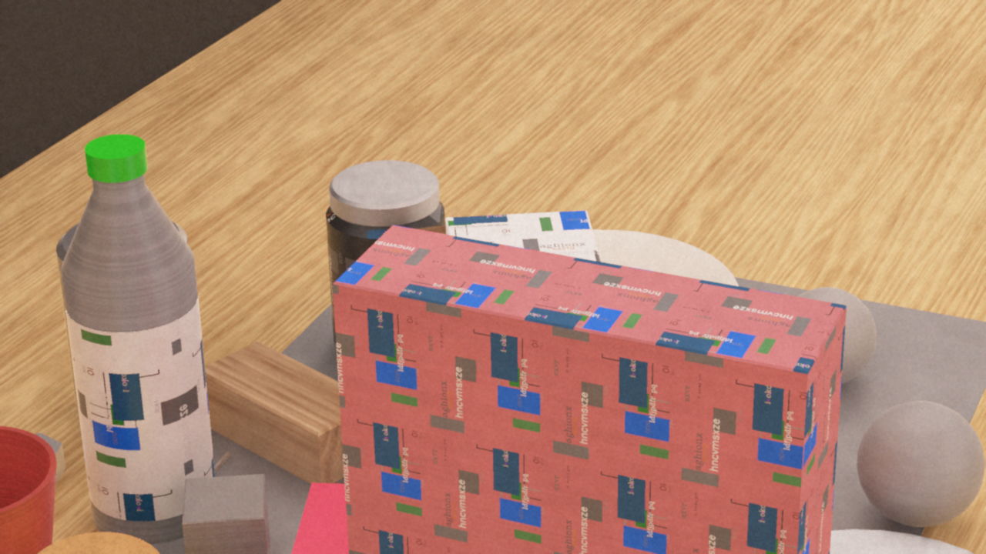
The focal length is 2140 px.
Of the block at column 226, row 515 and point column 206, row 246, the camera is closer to the block at column 226, row 515.
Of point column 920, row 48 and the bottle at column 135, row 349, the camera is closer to the bottle at column 135, row 349.
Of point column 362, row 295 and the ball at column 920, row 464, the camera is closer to point column 362, row 295.
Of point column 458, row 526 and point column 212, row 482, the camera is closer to point column 458, row 526.
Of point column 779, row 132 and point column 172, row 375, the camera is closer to point column 172, row 375.
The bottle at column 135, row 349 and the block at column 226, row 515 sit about 9.6 centimeters from each other.
